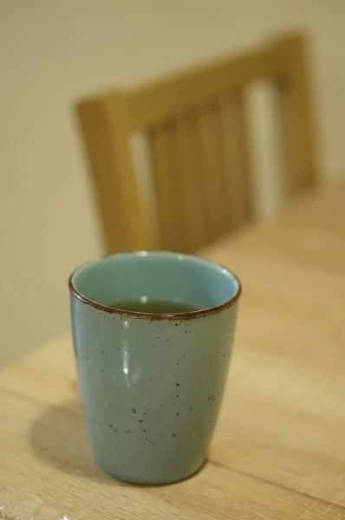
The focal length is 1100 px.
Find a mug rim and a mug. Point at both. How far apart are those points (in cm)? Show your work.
Mug rim: pixel (155, 315), depth ≈ 52.6 cm
Mug: pixel (152, 360), depth ≈ 53.3 cm
Gap across the image ≈ 2.3 cm
Depth gap = 53.3 - 52.6 = 0.7 cm
Distance = √(gap across the image² + depth gap²) = √(2.3² + 0.7²) = 2.4 cm
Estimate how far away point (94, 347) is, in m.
0.539
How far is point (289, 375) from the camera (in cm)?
66.8
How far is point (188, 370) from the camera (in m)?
0.540
